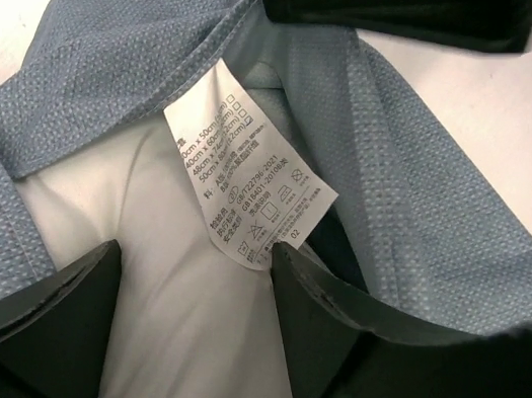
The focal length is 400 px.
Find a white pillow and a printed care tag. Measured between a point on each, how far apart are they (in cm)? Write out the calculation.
White pillow: at (182, 330), depth: about 13.4 cm
Printed care tag: at (243, 193), depth: about 14.3 cm
Offset across the image: about 5.1 cm
Depth offset = 14.3 - 13.4 = 0.9 cm
Distance = sqrt(offset across the image^2 + depth offset^2) = sqrt(5.1^2 + 0.9^2) = 5.2 cm
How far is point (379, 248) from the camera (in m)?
0.126
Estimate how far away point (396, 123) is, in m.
0.156
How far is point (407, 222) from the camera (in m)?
0.129
